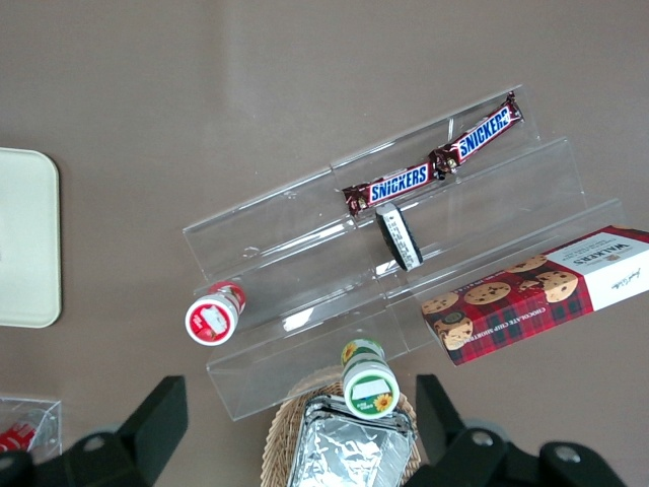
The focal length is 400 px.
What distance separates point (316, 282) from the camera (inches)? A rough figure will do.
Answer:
23 in
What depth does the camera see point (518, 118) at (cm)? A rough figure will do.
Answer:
51 cm
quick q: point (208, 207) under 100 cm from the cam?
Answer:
yes
